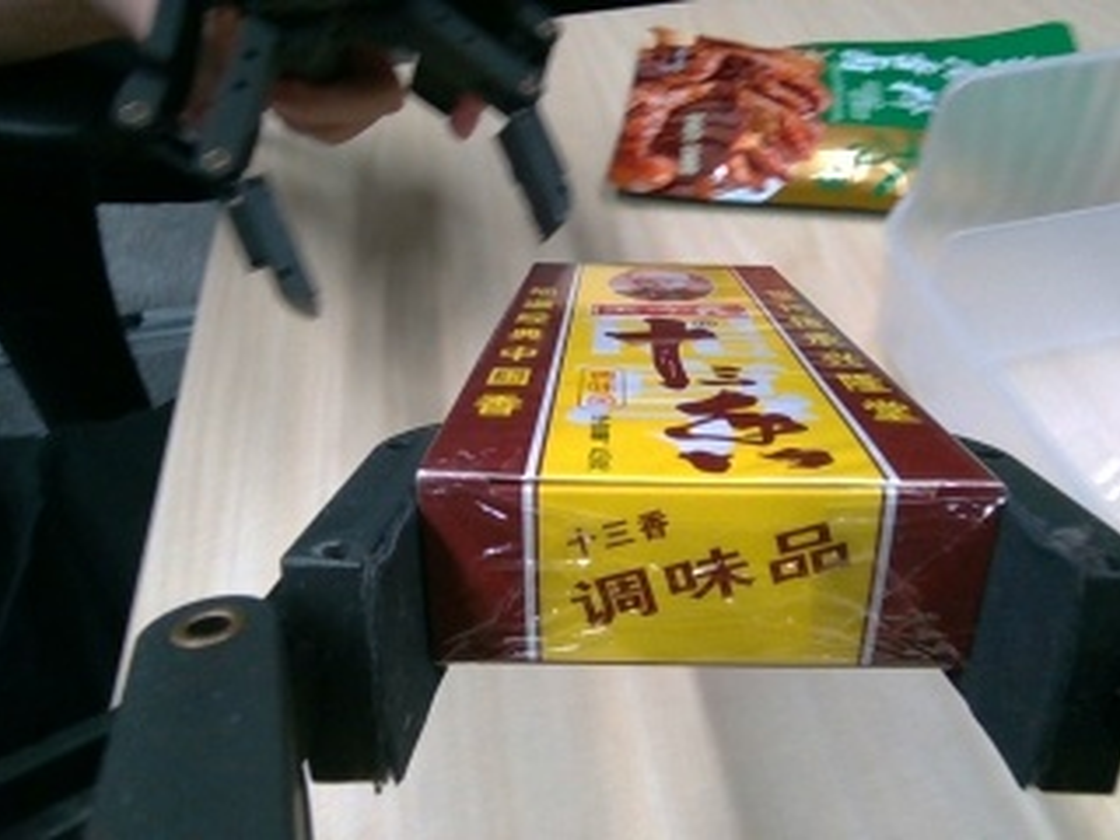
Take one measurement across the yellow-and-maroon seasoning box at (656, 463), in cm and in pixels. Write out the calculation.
True size ≈ 5.9 cm
Endpoints: (425, 461), (985, 468)
Size in pixels = √((985 - 425)² + (468 - 461)²) = 560 px
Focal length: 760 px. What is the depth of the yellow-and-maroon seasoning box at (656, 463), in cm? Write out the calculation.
Distance = focal length · true size / size in pixels = 760 · 5.9 / 560 = 8.0 cm
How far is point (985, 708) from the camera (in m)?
0.081
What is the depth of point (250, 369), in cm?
28.8
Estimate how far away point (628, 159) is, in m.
0.356
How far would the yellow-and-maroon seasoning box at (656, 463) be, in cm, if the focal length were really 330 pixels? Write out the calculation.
Distance = focal length · true size / size in pixels = 330 · 5.9 / 560 = 3.5 cm
